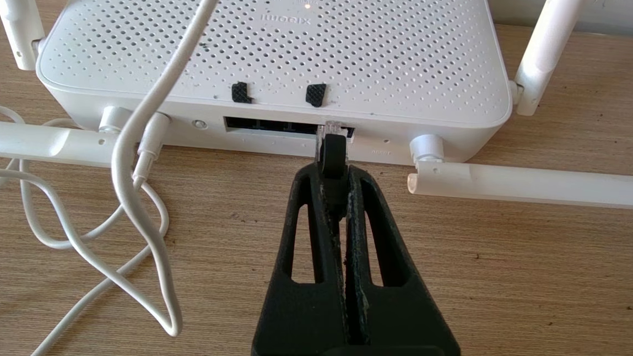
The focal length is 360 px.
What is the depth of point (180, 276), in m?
0.168
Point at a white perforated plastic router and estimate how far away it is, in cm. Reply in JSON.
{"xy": [398, 48], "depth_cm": 18.3}
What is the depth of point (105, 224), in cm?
16.4
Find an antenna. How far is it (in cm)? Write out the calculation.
Pixel: (550, 48)
Endpoints: (530, 40), (560, 54)
Span in pixels = sqrt((560 - 530)^2 + (54 - 40)^2) = 33 px
Physical span: about 1.6 cm
Depth = focal length * physical span / span in pixels = 360 * 1.6 / 33 = 17.5 cm
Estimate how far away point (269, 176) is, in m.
0.194
